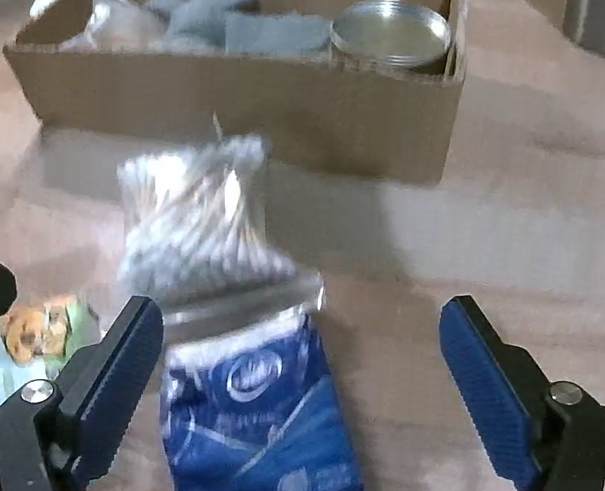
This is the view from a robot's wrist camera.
cardboard box visible?
Answer: Yes.
Find a metal tin. Give the pixel, then the depth in cm.
Answer: (392, 34), 18.0 cm
Distance from the spot at pixel (340, 135) to the spot at pixel (364, 350)? Answer in a sentence.
Answer: Measured point to point, the spot at pixel (364, 350) and the spot at pixel (340, 135) are 9.4 cm apart.
What's the depth of the cartoon tissue pack in this frame? Answer in a sentence.
Answer: From the lens, the cartoon tissue pack is about 14.6 cm away.
distance from camera to the spot at pixel (559, 156)? Answer in a sentence.
Answer: The picture puts the spot at pixel (559, 156) at a depth of 21.9 cm.
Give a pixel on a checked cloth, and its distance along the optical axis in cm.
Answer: I don't see the checked cloth anywhere in the frame.
Where in the image can you see a blue tissue pack?
Answer: (259, 424)
